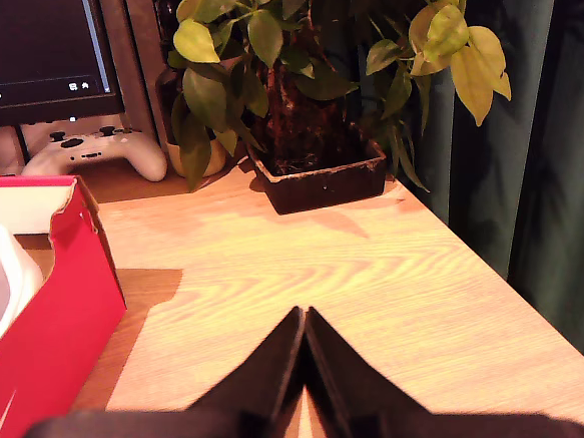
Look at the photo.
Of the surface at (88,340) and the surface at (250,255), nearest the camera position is the surface at (88,340).
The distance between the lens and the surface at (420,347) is 304 mm.
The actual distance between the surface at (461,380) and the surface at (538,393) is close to 44 mm.
